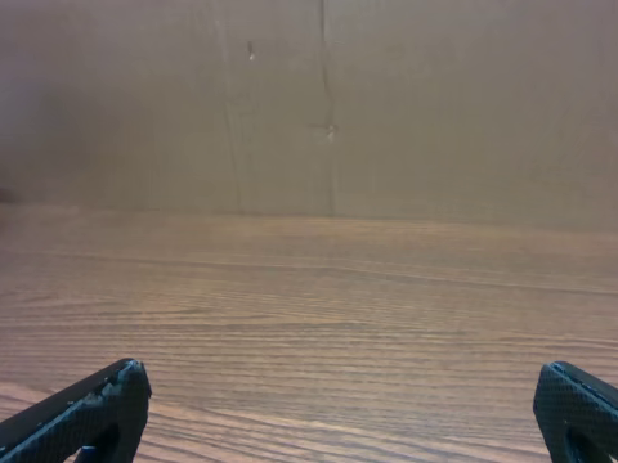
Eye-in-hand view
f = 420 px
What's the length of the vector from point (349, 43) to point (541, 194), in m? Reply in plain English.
Point (349, 43) and point (541, 194) are 0.333 m apart.
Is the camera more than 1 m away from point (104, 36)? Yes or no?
no
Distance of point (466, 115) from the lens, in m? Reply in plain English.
Point (466, 115) appears at a camera distance of 0.535 m.
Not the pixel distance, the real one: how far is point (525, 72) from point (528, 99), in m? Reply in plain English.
Point (525, 72) and point (528, 99) are 0.034 m apart.
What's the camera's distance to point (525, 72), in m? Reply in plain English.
The distance between the lens and point (525, 72) is 0.495 m.
